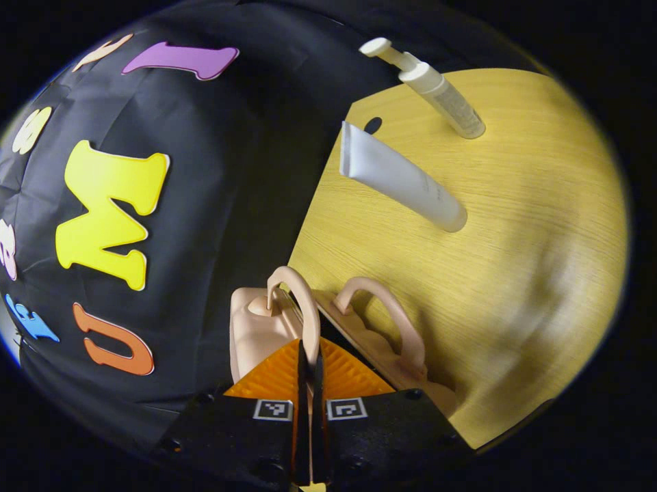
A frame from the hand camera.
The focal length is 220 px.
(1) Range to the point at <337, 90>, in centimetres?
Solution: 40 centimetres
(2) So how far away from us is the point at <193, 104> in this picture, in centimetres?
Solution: 27 centimetres
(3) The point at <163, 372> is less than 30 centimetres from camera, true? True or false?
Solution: False
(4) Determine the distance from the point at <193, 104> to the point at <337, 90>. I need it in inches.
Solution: 13 inches
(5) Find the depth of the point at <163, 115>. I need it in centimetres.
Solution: 25 centimetres
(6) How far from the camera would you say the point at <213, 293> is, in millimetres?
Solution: 414 millimetres
